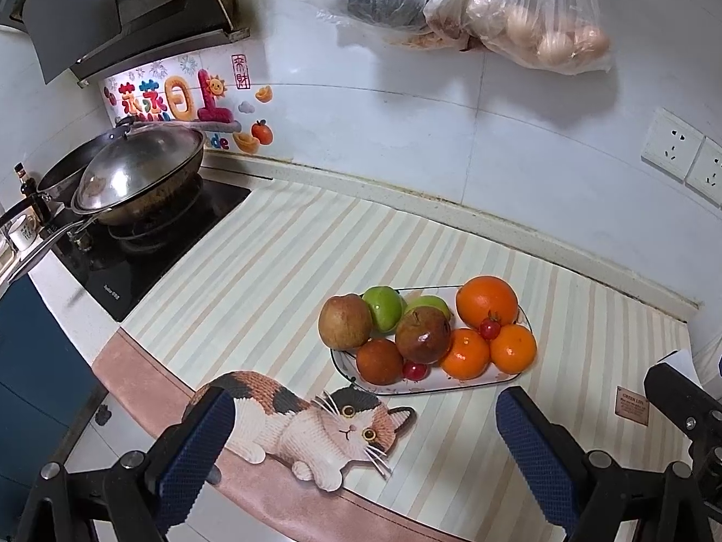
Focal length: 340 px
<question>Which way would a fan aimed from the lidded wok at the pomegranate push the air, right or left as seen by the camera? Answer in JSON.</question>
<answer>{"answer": "right"}</answer>
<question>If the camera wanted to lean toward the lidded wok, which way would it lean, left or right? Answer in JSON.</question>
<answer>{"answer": "left"}</answer>
